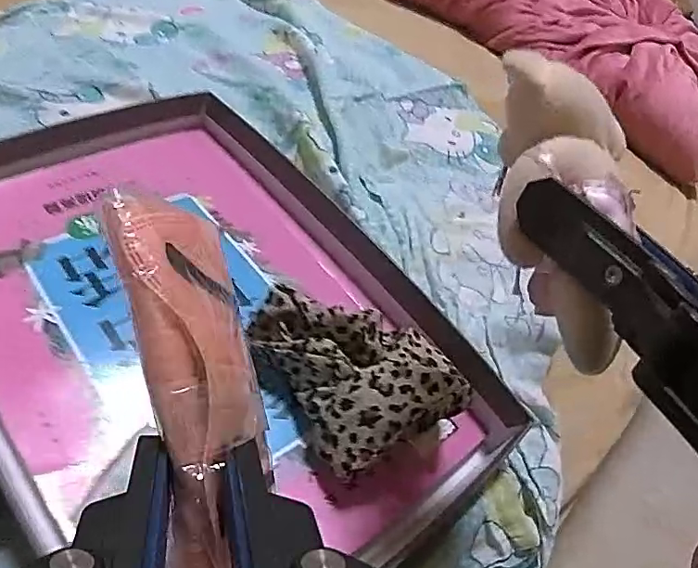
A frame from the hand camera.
Which is farther away in this picture, the point at (174, 510) or the pale blue cartoon-print sheet @ (298, 48)? the pale blue cartoon-print sheet @ (298, 48)
Distance of the lilac satin skirt @ (609, 200) from the lens in mm? 152 mm
Looking at this photo, what's the depth of the leopard-print fabric scrunchie @ (353, 387) in mm? 251 mm
The point at (199, 59) or the point at (465, 252): which one is nearer the camera? the point at (465, 252)
How far does the point at (361, 105) lie from the point of view of this shot in mm? 461 mm
Do you think the point at (368, 138) or the point at (18, 539) is closer to the camera? the point at (18, 539)
